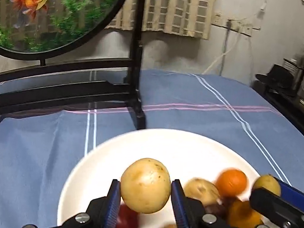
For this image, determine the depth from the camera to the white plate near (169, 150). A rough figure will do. Roughly 0.27m from the viewpoint.
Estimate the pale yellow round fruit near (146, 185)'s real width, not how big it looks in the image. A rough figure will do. Somewhere near 0.03m.
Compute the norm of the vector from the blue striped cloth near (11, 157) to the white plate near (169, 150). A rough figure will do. Roughly 0.25m.
